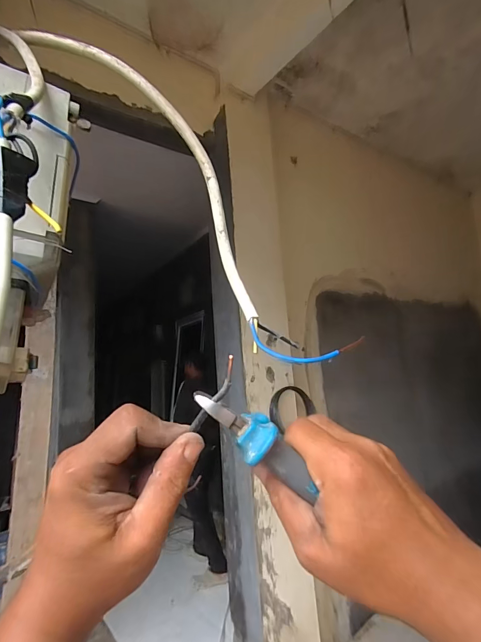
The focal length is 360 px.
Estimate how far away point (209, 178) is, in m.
0.302
